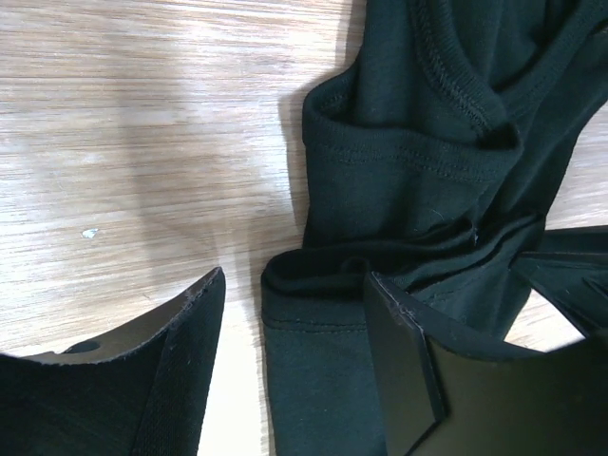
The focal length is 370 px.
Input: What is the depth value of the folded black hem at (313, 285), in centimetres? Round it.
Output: 16 cm.
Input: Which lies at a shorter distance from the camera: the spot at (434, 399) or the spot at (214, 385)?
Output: The spot at (434, 399).
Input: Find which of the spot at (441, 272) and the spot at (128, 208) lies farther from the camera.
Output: The spot at (441, 272).
